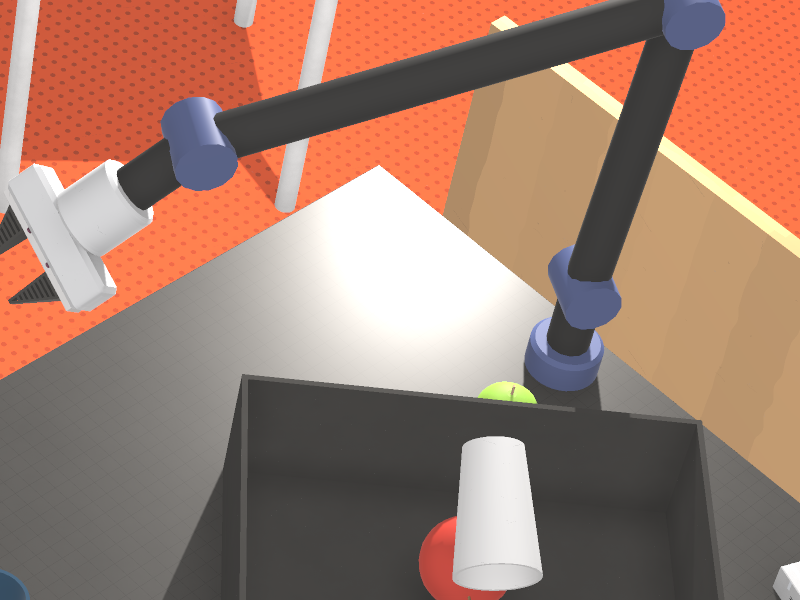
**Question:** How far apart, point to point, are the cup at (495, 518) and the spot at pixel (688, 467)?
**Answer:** approximately 0.24 metres

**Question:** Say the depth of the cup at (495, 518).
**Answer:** approximately 2.62 metres

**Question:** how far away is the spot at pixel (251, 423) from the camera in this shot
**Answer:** approximately 2.75 metres

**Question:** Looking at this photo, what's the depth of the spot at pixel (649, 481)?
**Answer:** approximately 2.82 metres

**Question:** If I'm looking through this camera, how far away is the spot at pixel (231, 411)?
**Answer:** approximately 2.85 metres

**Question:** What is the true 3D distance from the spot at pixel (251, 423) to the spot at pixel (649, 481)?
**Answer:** approximately 0.36 metres

